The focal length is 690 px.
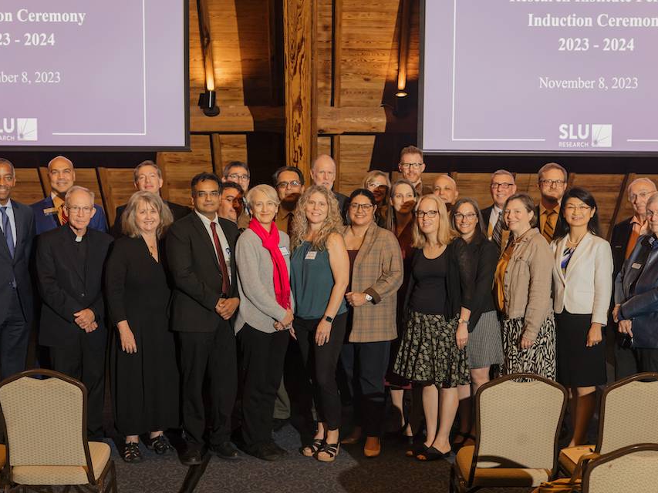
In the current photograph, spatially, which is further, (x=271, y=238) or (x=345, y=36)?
(x=345, y=36)

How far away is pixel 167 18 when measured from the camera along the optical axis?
244 inches

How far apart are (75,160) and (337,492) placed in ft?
16.3

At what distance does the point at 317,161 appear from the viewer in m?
4.82

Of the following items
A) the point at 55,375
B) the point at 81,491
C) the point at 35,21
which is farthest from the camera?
the point at 35,21

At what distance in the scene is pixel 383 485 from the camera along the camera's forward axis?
140 inches

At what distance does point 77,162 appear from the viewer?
7.09 meters

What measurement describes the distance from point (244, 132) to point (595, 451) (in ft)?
15.9

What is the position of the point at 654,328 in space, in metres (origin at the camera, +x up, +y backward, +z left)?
(-0.45, -3.79, -1.78)

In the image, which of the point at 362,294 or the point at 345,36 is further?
the point at 345,36

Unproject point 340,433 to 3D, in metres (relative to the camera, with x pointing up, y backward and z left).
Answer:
(-1.12, -4.14, -0.07)

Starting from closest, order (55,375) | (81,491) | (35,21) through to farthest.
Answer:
(55,375), (81,491), (35,21)

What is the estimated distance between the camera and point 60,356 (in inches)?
151

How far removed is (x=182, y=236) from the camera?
369cm

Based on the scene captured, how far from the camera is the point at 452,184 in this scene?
4.72 m

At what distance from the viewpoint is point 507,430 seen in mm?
2777

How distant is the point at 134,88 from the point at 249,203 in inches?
124

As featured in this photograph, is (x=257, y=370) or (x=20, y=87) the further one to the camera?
(x=20, y=87)

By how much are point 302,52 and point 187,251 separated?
2.83 meters

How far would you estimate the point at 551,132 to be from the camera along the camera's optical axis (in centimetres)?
635

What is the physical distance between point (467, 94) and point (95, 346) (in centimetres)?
402

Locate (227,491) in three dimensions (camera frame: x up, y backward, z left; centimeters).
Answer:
(-123, -348, 51)

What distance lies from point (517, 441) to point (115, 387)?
2.20 m
